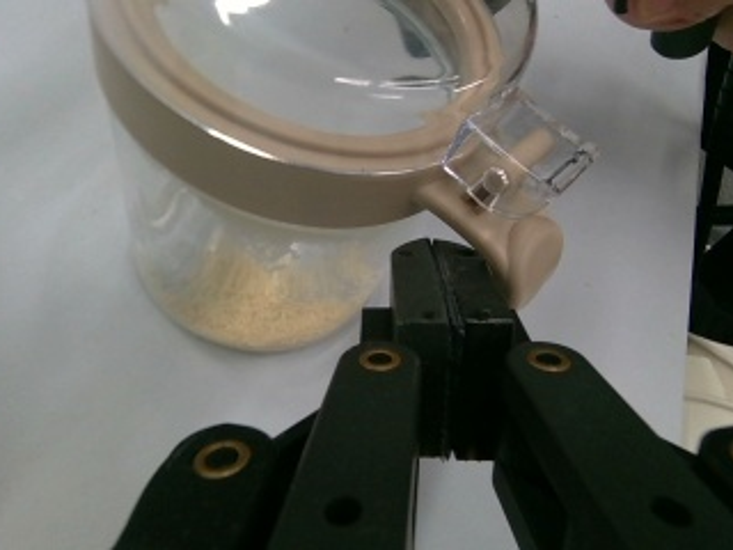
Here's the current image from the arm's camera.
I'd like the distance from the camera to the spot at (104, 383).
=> 13.9 cm, roughly.
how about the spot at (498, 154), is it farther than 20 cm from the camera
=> No.
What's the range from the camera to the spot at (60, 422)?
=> 13.2 cm.
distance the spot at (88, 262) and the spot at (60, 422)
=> I get 4.7 cm.
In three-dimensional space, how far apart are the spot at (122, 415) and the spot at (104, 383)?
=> Roughly 1.1 cm.
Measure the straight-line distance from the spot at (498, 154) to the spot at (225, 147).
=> approx 5.1 cm
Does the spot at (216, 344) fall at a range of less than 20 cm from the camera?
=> Yes.
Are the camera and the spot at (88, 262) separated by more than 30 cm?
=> No.
